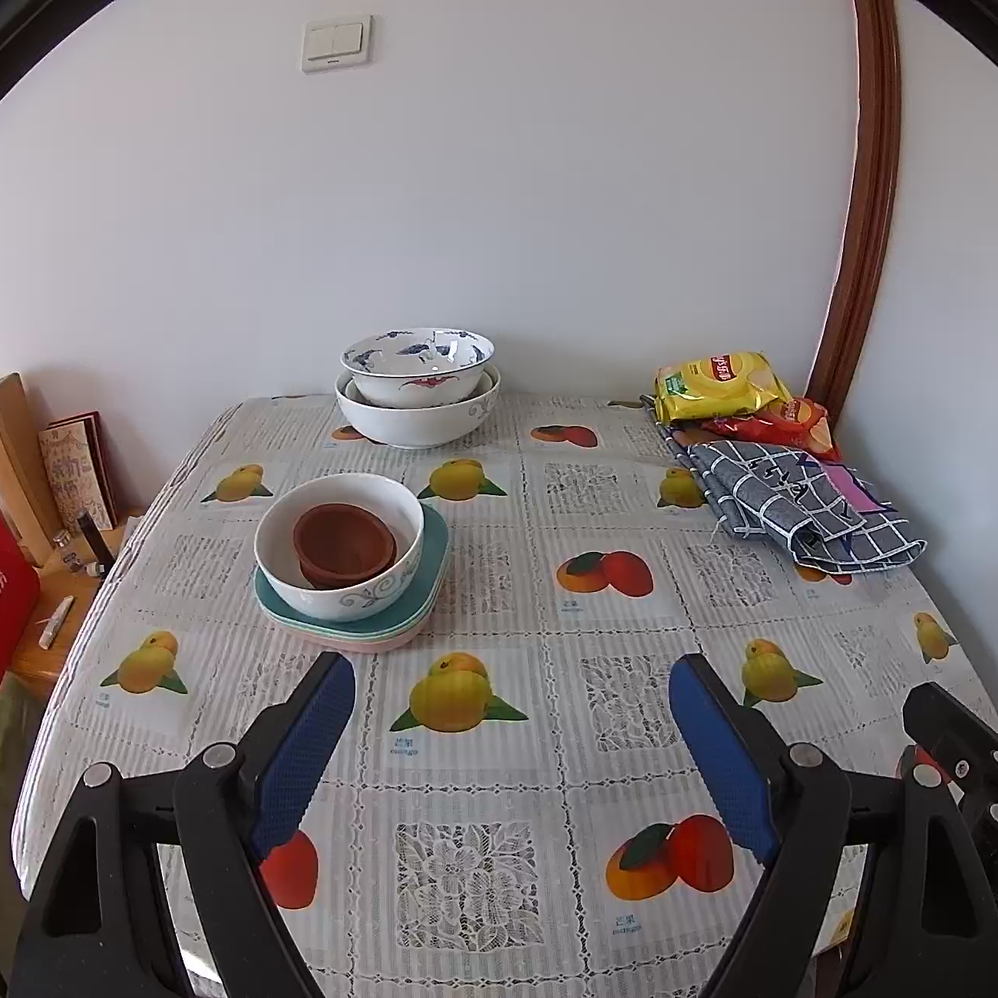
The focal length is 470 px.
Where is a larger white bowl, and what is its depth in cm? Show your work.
Pixel: (441, 424)
Opposite edges: (342, 413), (495, 404)
Size in the image = sqrt((495 - 342)^2 + (413 - 404)^2) = 153 px
True size: about 17.0 cm
Distance from the camera = focal length * true size / size in the image = 470 * 17.0 / 153 = 52.2 cm
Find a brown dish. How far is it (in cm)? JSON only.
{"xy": [342, 545], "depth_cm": 31.9}
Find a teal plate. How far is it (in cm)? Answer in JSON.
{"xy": [389, 622], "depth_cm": 29.7}
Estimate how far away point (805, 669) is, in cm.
32.9
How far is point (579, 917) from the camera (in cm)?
19.3
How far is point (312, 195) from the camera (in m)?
0.46
